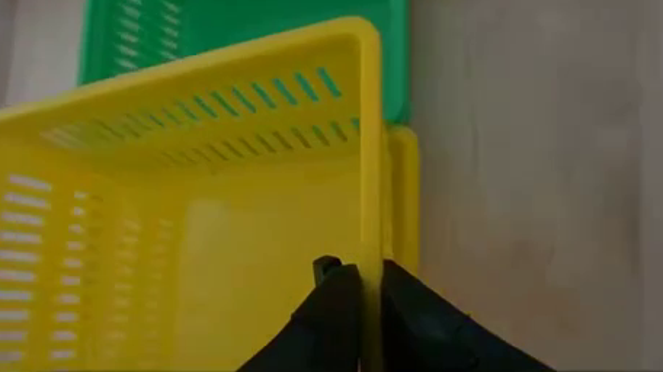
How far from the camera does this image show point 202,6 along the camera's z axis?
0.28 metres

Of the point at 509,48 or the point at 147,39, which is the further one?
the point at 147,39

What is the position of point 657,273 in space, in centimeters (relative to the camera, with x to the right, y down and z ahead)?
(12.7, 3.4, 18.1)

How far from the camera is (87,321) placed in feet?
0.61

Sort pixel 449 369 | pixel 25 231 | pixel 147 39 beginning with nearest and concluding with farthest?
pixel 449 369 < pixel 25 231 < pixel 147 39

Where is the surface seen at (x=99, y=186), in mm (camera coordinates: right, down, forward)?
(-98, 0, 197)

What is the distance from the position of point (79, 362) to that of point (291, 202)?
0.10 meters

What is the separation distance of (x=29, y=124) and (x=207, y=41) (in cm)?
13.2

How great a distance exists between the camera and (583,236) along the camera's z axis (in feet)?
0.63

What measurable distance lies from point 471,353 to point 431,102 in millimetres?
174

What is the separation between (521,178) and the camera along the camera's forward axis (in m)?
0.20

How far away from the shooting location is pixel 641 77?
0.636ft

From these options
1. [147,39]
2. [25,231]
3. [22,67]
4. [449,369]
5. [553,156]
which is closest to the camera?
[449,369]

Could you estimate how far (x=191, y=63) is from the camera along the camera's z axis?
135 millimetres

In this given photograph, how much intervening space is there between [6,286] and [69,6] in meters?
0.24

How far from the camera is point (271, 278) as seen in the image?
0.567ft

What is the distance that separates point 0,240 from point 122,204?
47 mm

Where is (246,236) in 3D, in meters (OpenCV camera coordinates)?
(-0.033, 0.019, 0.181)

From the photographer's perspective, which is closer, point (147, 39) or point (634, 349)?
point (634, 349)

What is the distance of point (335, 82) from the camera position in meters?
0.14

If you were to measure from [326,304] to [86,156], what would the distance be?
14.6 centimetres

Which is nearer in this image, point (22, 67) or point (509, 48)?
point (509, 48)

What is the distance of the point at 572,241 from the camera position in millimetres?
194
